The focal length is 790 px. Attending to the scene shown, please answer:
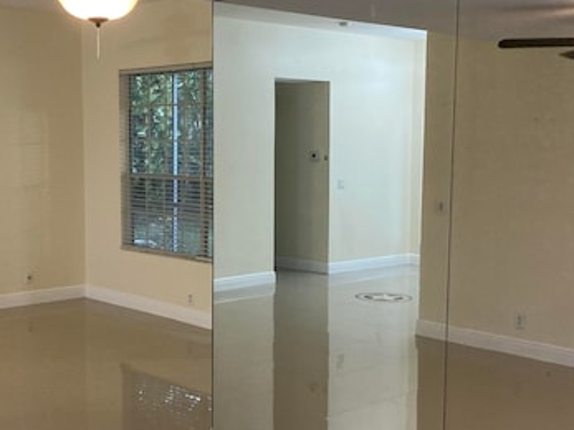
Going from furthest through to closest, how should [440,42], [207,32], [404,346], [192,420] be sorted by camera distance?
[207,32], [404,346], [192,420], [440,42]

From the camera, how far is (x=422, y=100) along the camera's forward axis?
14.3ft

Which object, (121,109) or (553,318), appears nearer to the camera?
(553,318)

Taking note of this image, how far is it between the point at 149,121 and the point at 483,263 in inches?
163

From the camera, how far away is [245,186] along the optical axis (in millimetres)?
7415

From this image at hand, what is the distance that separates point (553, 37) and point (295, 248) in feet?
13.5

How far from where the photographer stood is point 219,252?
6900 mm

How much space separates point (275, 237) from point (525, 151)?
3.71 meters

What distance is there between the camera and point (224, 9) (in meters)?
4.43

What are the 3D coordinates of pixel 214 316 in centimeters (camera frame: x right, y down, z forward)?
(-44, 62, 477)

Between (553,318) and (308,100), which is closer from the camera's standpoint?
(553,318)

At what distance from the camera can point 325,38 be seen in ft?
22.6

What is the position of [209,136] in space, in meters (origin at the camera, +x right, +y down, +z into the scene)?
(-0.70, -0.70, 7.07)

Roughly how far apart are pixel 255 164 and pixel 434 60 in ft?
12.3

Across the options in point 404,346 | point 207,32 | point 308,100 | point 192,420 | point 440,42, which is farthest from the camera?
point 308,100

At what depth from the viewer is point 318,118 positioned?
26.6ft

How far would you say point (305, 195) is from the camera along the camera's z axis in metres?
7.97

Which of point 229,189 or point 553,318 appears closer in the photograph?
point 553,318

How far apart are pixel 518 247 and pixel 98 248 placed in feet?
16.1

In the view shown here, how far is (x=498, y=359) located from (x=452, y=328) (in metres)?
0.32

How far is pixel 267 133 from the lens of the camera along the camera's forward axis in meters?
7.70

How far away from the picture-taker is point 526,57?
3901 millimetres

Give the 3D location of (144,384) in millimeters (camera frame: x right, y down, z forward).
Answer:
(-964, 1148, 5284)
